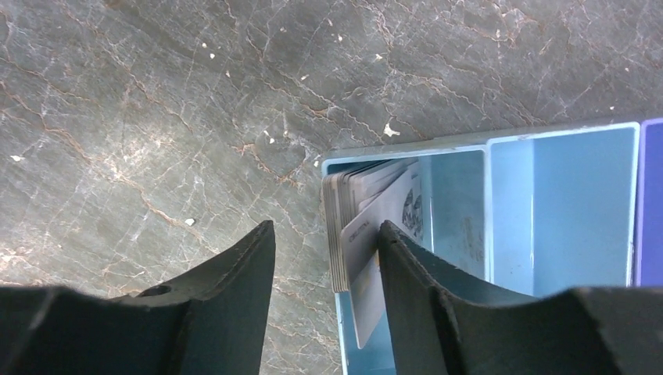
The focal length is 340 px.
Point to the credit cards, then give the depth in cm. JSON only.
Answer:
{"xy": [338, 234], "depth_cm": 14.1}

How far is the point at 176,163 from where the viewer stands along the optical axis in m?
0.21

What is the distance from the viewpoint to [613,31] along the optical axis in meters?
0.22

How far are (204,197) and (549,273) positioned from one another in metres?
0.24

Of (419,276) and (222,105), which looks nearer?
(419,276)

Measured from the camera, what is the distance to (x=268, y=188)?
0.22m

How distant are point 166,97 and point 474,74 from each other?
19.3 cm

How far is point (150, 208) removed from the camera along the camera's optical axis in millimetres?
213

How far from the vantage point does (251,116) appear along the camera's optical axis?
0.686 feet

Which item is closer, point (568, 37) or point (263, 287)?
point (263, 287)

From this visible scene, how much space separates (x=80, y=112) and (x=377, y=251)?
0.19m

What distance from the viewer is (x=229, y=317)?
0.278ft

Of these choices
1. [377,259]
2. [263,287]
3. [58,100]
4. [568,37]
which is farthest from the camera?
[568,37]

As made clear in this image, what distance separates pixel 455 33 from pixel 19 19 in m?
0.25

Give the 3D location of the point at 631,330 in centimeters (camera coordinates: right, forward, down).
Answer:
(2.9, 3.2, 1.4)

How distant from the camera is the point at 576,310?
0.119 feet

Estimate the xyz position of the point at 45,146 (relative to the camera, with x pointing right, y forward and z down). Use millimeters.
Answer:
(-171, 201, -25)

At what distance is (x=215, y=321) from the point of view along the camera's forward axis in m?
0.07
